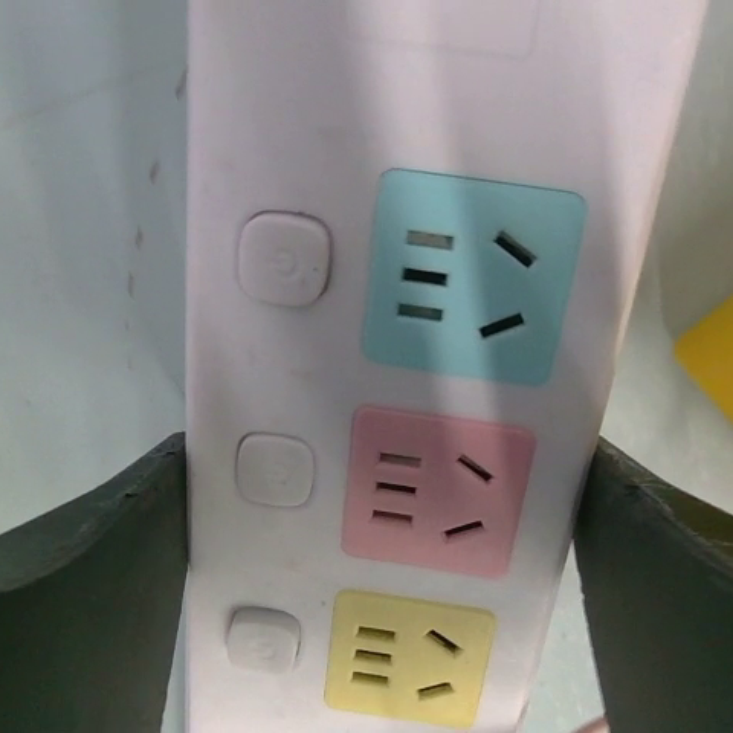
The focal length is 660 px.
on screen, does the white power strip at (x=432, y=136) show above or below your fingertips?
above
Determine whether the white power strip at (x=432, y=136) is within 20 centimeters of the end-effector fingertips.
yes
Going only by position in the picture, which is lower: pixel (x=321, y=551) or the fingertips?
pixel (x=321, y=551)
